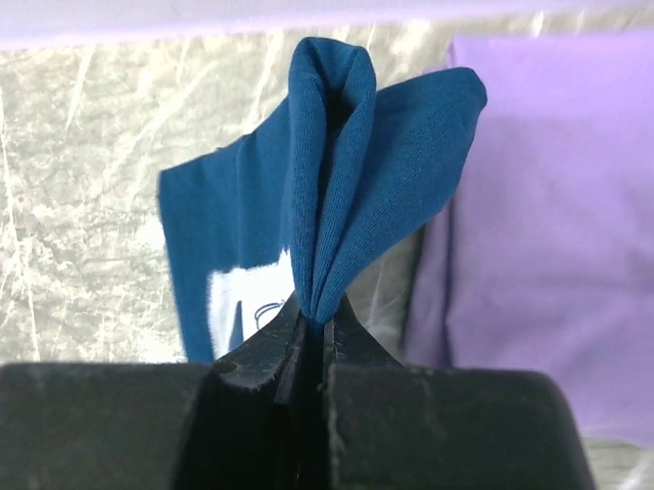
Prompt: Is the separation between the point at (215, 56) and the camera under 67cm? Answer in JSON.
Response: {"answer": true}

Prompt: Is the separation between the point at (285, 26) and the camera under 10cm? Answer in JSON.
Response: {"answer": false}

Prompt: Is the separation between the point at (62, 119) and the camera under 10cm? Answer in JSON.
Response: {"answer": false}

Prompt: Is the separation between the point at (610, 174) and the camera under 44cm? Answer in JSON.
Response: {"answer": true}

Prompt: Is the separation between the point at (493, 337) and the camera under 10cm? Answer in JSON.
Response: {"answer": false}

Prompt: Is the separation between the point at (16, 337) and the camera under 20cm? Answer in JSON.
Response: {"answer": false}

